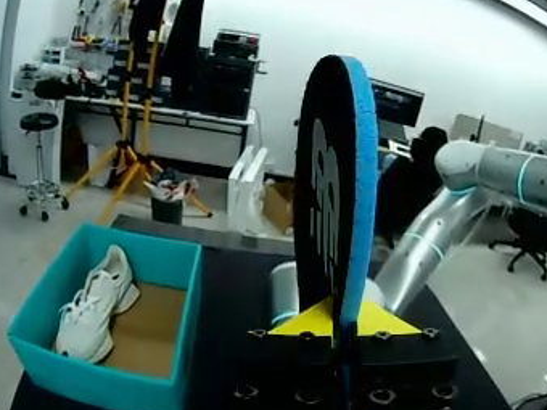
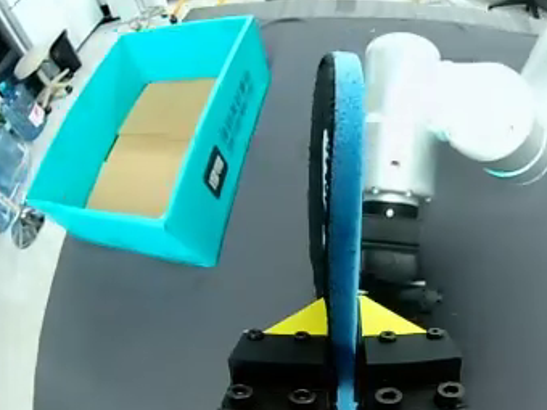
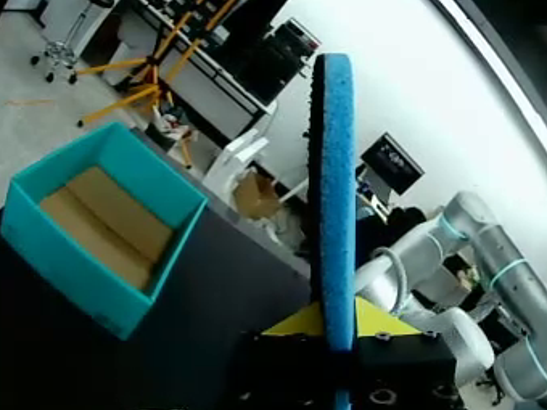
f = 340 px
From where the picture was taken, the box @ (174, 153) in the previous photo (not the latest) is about 0.57 m away.
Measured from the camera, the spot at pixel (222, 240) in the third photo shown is 0.99 m away.
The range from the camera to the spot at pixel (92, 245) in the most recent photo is 0.63 m.
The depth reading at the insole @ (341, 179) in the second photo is 0.08 m.
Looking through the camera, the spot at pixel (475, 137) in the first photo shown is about 2.90 m away.
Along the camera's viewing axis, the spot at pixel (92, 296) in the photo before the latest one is 0.49 m out.
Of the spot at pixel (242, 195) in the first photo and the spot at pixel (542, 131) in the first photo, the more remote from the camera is the spot at pixel (542, 131) in the first photo.
